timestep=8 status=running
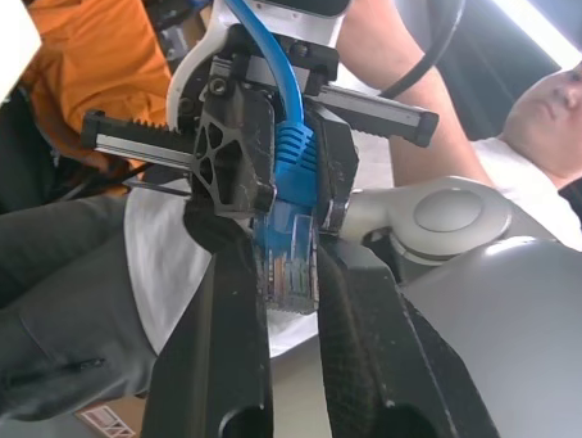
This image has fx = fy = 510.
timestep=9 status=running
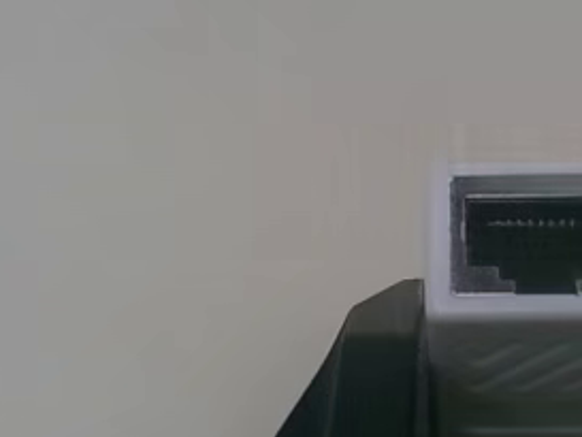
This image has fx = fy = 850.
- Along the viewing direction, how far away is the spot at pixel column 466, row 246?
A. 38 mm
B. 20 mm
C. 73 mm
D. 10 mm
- C. 73 mm
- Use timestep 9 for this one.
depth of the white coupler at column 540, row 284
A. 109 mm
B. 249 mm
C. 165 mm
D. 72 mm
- D. 72 mm
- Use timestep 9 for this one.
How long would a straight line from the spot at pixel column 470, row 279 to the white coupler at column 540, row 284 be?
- 7 mm
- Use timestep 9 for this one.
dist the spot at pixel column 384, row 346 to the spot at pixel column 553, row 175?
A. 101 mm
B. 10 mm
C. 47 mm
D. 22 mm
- D. 22 mm
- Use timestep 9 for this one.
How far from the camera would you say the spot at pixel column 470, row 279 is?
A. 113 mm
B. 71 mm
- B. 71 mm
